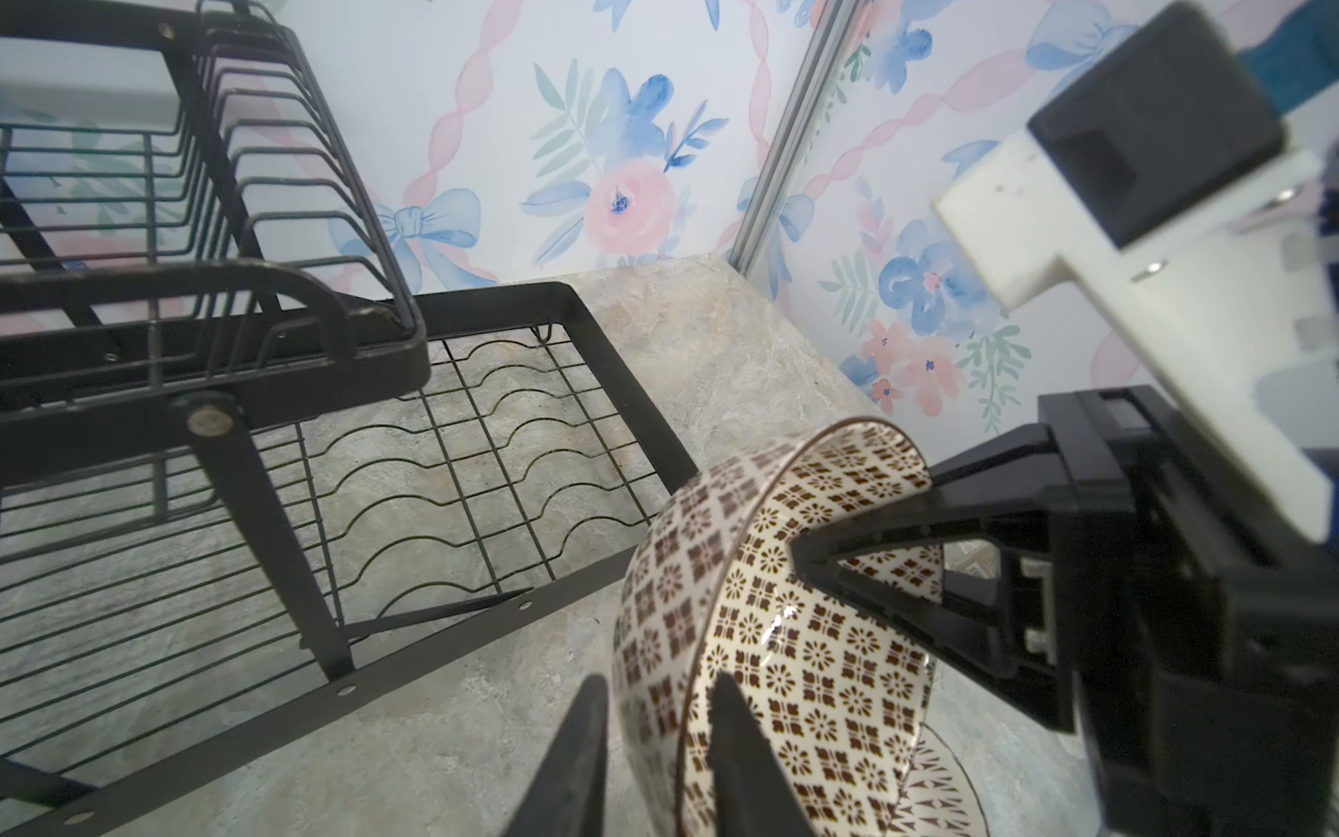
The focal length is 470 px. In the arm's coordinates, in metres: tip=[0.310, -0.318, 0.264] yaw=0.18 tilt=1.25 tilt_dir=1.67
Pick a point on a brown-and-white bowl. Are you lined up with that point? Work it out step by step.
Brown-and-white bowl: at (825, 736)
Where the gripper would land, going straight down: (654, 699)
Error right in the picture ≈ 0.075 m
Error up in the picture ≈ 0.011 m, ignoring height (the point only appears below the landing spot because of the viewpoint)
Picture right, in the arm's axes = (cos(yaw), sin(yaw)) = (cos(0.18), sin(0.18)) = (0.984, 0.179)
Picture up, in the arm's axes = (-sin(yaw), cos(yaw)) = (-0.179, 0.984)
Move = error right × picture right + error up × picture up = 0.075 × (0.984, 0.179) + 0.011 × (-0.179, 0.984) = (0.072, 0.024) m
New position = tip + move = (0.310, -0.318) + (0.072, 0.024) = (0.382, -0.294) m
Distance to move = √(0.072² + 0.024²) = 0.076 m
Lined up (within 0.02 m)? 0.076 ≥ 0.02, so no
